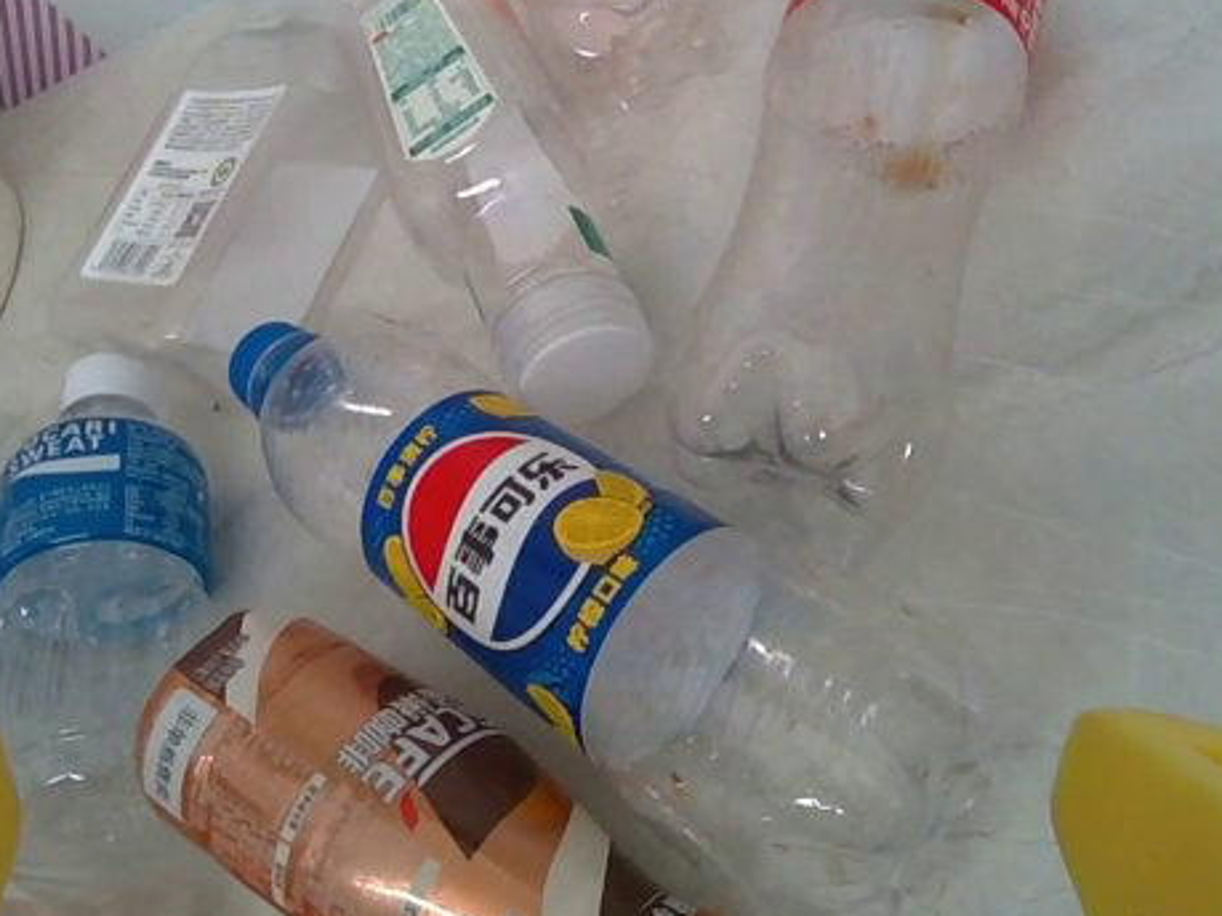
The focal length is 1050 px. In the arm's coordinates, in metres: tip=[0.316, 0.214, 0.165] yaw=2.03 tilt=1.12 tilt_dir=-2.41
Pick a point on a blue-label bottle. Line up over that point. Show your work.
Blue-label bottle: at (523, 541)
Spot straight below the gripper: (851, 910)
Gap right in the image ≈ -0.051 m
Gap up in the image ≈ 0.071 m
Image right, in the arm's axes = (cos(yaw), sin(yaw)) = (cos(2.03), sin(2.03)) = (-0.443, 0.896)
Image up, in the arm's axes = (-sin(yaw), cos(yaw)) = (-0.896, -0.443)
Move = gap right × image right + gap up × image up = -0.051 × (-0.443, 0.896) + 0.071 × (-0.896, -0.443) = (-0.041, -0.077) m
New position = tip + move = (0.316, 0.214) + (-0.041, -0.077) = (0.275, 0.137) m
Distance to move = √((-0.041)² + (-0.077)²) = 0.087 m
Lined up before moving (within 0.02 m)? 0.087 ≥ 0.02, so no
